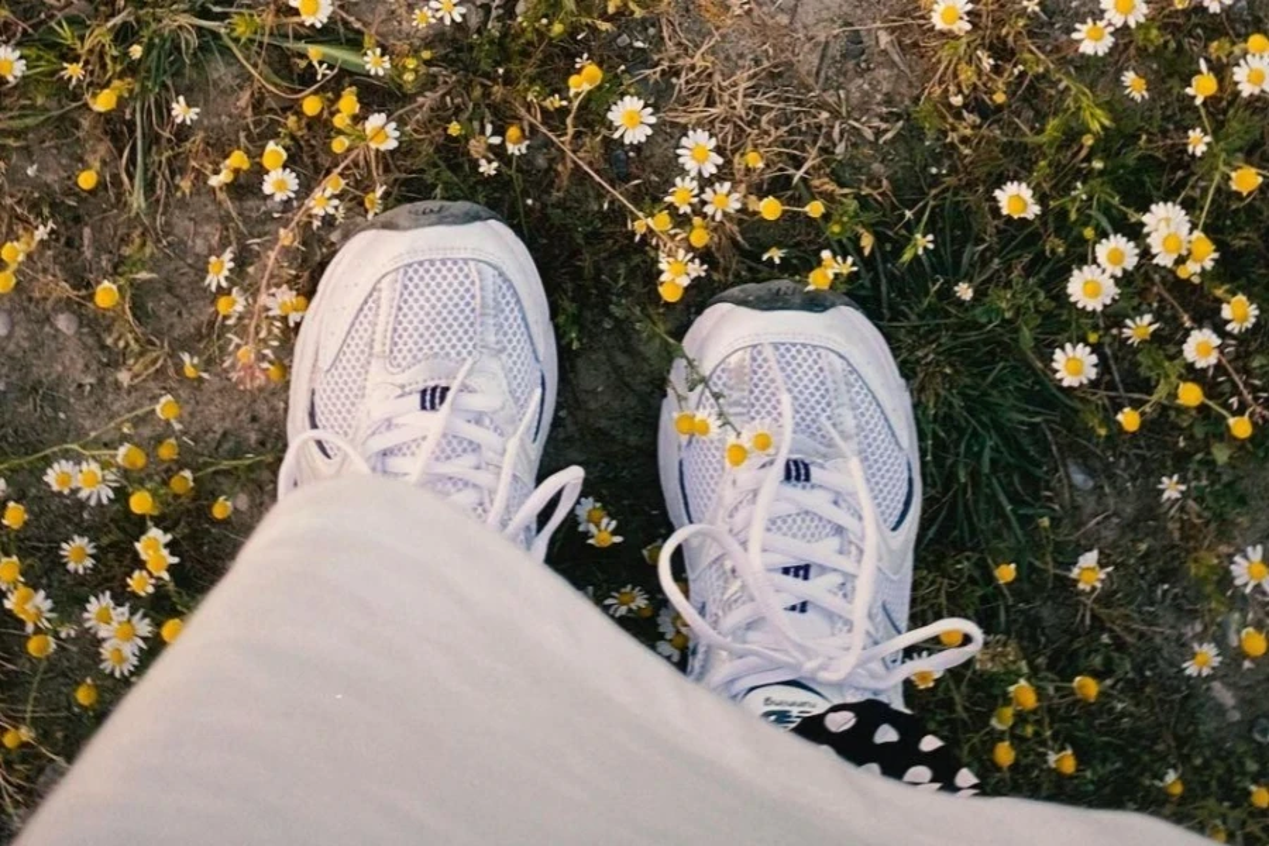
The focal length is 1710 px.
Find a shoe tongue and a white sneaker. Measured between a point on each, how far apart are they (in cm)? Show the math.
Shoe tongue: pixel (784, 702), depth ~ 67.1 cm
White sneaker: pixel (794, 506), depth ~ 71.0 cm
Gap across the image ~ 7.5 cm
Depth gap = 71.0 - 67.1 = 3.9 cm
Straight-line distance = sqrt(gap across the image**2 + depth gap**2) = sqrt(7.5**2 + 3.9**2) = 8.5 cm
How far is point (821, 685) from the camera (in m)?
0.68
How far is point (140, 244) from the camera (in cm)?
73.5
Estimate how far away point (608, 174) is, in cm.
73.1
